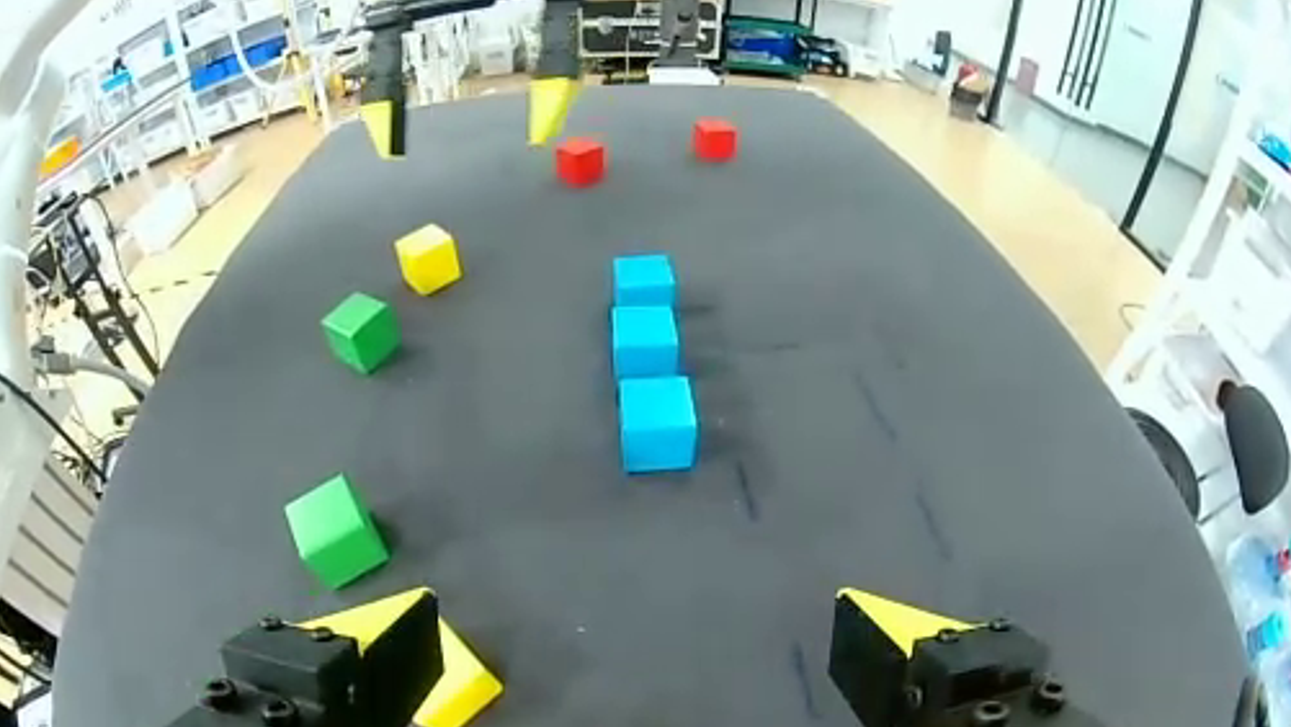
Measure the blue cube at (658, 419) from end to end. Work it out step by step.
Physical span ≈ 3.9 cm
Endpoints: (656, 380), (661, 470)
Span in pixels = √((661 − 656)² + (470 − 380)²) = 90 px
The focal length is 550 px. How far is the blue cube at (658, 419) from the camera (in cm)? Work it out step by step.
Distance from the camera = focal length × physical span ÷ span in pixels = 550 × 3.9 ÷ 90 = 23.8 cm
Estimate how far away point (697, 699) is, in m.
0.174
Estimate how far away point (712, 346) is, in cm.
29.7
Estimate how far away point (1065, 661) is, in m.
0.173
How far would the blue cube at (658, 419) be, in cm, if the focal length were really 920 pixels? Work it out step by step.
Distance from the camera = focal length × physical span ÷ span in pixels = 920 × 3.9 ÷ 90 = 39.9 cm
